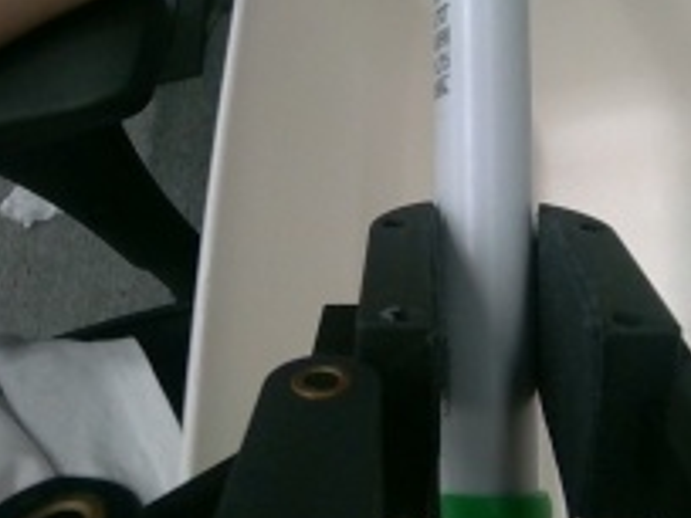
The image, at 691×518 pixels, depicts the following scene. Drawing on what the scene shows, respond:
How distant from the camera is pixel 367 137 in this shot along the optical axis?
0.638 feet

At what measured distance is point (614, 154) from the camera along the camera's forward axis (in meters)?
0.251

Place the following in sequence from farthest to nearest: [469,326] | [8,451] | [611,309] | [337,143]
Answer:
[8,451], [337,143], [469,326], [611,309]

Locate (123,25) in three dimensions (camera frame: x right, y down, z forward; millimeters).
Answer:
(-104, -110, 349)

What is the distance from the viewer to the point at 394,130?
0.207 metres

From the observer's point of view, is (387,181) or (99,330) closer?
(387,181)

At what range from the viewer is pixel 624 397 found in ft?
0.226

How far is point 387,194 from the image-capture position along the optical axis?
20.0 cm

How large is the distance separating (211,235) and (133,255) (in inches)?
17.04

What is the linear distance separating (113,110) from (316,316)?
225mm

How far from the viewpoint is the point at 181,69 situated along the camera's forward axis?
52.32 inches

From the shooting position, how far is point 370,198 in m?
0.192

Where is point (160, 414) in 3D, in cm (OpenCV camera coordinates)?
(-9.3, 7.9, 39.2)

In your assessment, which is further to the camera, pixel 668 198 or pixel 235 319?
pixel 668 198

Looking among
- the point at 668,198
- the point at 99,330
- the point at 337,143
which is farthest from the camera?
the point at 99,330

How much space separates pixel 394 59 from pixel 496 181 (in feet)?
0.409

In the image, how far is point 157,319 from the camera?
48.4 centimetres

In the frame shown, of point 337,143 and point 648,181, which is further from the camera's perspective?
point 648,181

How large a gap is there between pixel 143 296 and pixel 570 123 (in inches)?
40.21

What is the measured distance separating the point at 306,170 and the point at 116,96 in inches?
8.14

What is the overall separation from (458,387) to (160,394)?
0.332m

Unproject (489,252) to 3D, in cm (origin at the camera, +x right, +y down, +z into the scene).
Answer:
(1.8, -0.1, 9.2)

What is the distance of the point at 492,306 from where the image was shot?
0.299 ft
